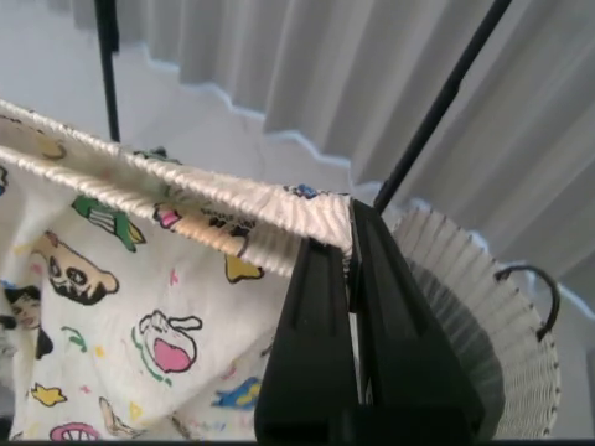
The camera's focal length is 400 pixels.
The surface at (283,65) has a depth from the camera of 140.2 cm.
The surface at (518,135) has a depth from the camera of 117.5 cm.
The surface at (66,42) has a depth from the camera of 161.9 cm.
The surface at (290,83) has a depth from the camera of 145.3 cm.
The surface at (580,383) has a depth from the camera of 123.5 cm.
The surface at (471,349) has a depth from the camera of 88.4 cm.
